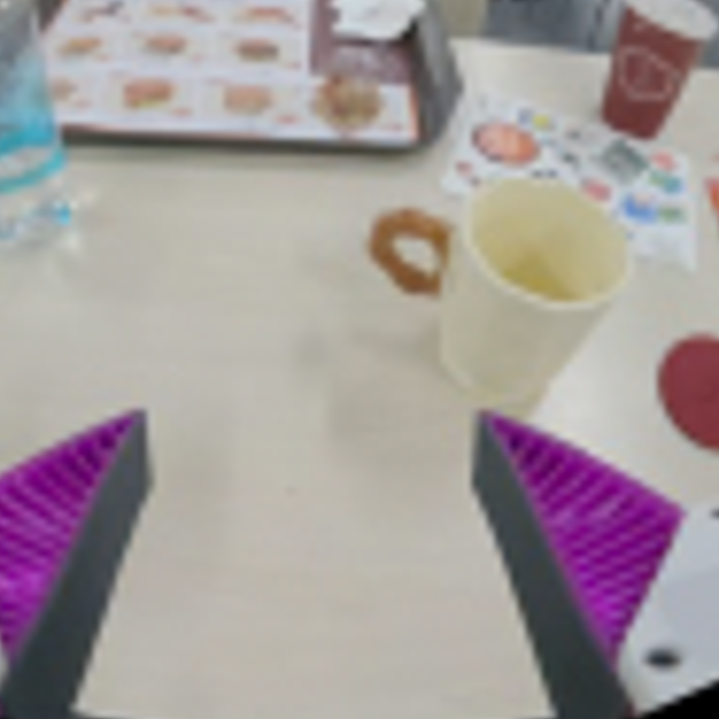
please estimate depth for the tray at 220,57
(Unit: centimeters) Answer in a sentence.
Looking through the camera, the tray at 220,57 is about 54.3 cm away.
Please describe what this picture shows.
An open gripper with purple ridged fingers is over a pale table holding a cream mug, a dark red cup, a clear bottle and a tray with pictures of food on its liner.
Find the depth of the spot at 189,359. (Unit: centimeters) Answer in a sentence.
The range from the camera to the spot at 189,359 is 38.6 cm.
What depth does the camera see the spot at pixel 266,189 at? (Unit: centimeters) Answer in a sentence.
Along the camera's viewing axis, the spot at pixel 266,189 is 46.8 cm out.
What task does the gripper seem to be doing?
It seems to be reaching toward a mug on the table, perhaps to pick it up.
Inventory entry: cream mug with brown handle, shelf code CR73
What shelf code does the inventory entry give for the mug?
CR73
How far does the camera sit from the red lid at 715,398? (Unit: centimeters) Answer in a sentence.
The camera is separated from the red lid at 715,398 by 40.3 cm.
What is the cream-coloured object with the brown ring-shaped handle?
A mug
